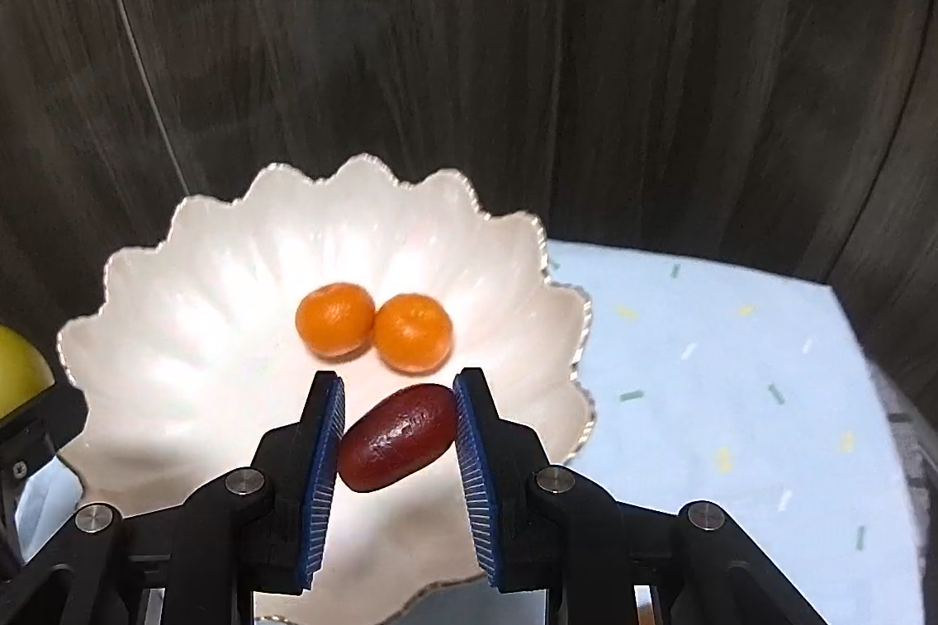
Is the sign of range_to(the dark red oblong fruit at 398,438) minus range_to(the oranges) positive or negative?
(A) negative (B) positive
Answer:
(A)
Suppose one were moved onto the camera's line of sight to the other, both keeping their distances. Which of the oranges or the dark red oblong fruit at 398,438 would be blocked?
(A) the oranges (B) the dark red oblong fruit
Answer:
(A)
